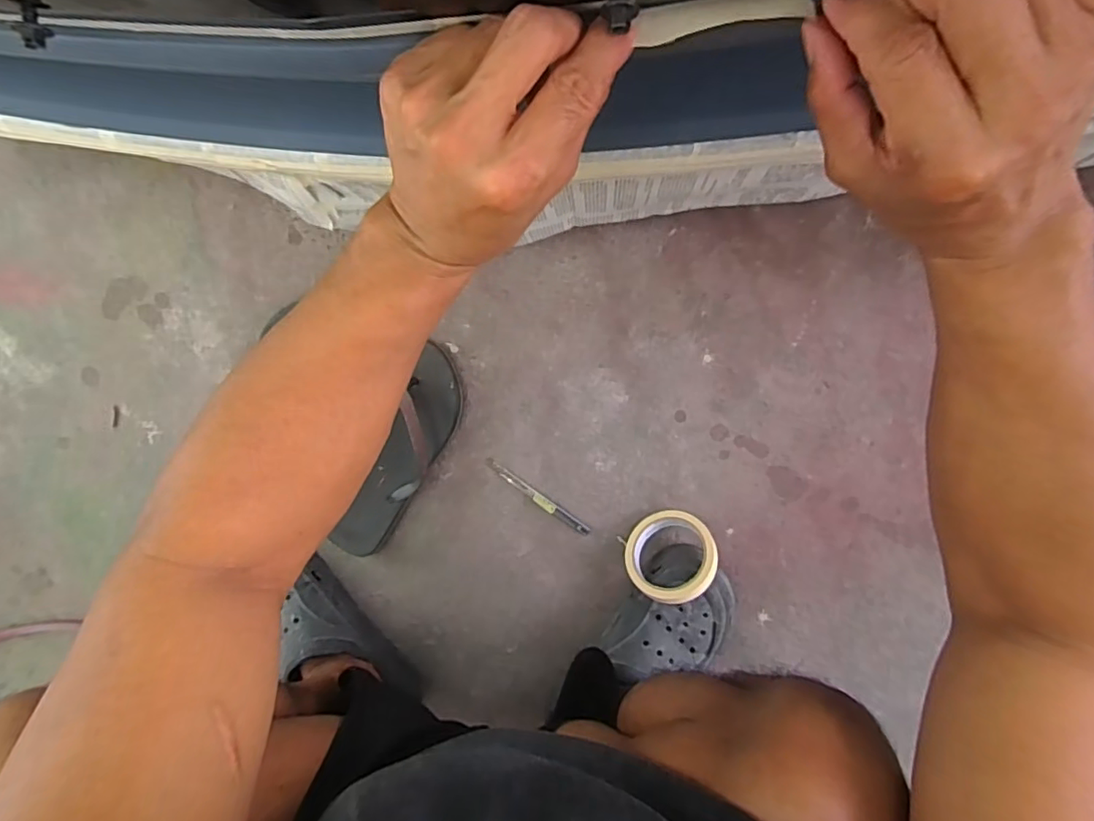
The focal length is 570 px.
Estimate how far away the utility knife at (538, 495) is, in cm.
67.4
